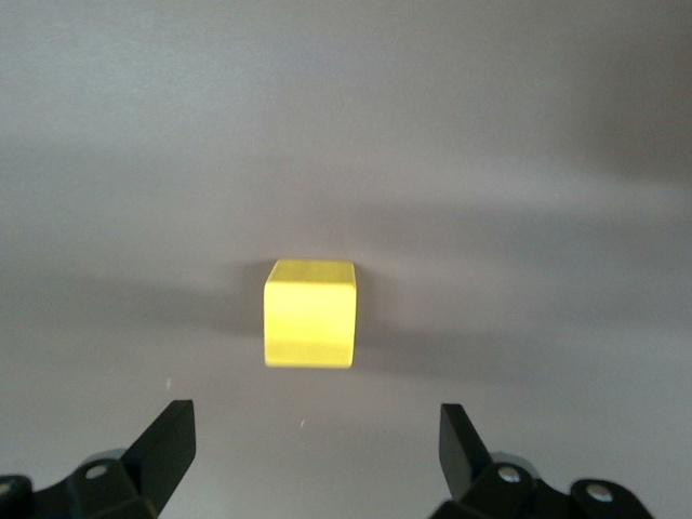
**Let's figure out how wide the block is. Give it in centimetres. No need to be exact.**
5 cm.

